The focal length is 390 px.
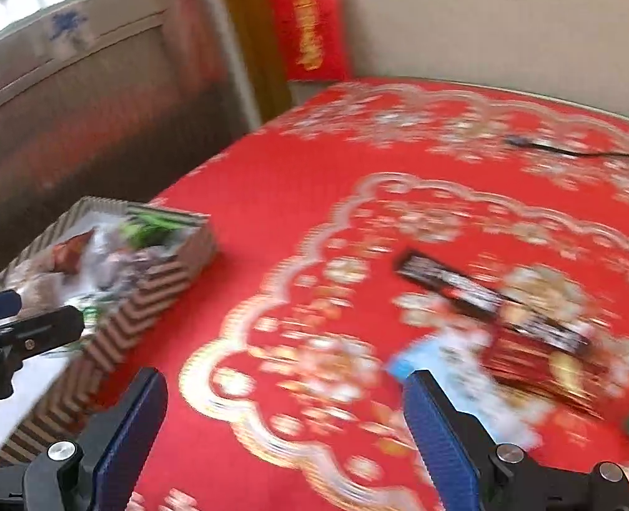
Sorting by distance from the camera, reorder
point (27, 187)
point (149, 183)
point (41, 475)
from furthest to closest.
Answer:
point (149, 183) > point (27, 187) > point (41, 475)

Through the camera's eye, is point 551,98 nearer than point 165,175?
Yes

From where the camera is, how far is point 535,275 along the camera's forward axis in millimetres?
242

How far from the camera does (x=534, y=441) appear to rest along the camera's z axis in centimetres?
16.0

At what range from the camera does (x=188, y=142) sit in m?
0.68

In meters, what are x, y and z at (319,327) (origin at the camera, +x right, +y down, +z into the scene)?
(0.003, 0.046, 0.245)

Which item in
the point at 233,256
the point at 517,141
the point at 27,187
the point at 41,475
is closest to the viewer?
the point at 41,475

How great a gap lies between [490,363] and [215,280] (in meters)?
0.21

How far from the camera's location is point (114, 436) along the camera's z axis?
7.4 centimetres

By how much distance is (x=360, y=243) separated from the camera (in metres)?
0.30

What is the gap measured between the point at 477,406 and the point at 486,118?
0.40 meters

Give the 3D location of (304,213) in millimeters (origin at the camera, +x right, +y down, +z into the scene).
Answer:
(-9, -37, 344)

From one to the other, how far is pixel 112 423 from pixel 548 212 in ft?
1.11

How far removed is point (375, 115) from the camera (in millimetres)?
491

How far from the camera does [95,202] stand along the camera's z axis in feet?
1.30

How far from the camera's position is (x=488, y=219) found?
0.29m

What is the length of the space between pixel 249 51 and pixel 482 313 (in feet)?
2.19

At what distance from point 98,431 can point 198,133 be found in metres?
0.70

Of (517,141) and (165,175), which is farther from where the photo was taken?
(165,175)

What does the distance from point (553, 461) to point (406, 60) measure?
63.0 centimetres

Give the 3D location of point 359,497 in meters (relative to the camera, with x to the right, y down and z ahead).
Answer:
(0.024, 0.116, 0.159)

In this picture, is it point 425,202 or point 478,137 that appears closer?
point 425,202

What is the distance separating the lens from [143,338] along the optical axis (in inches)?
10.37
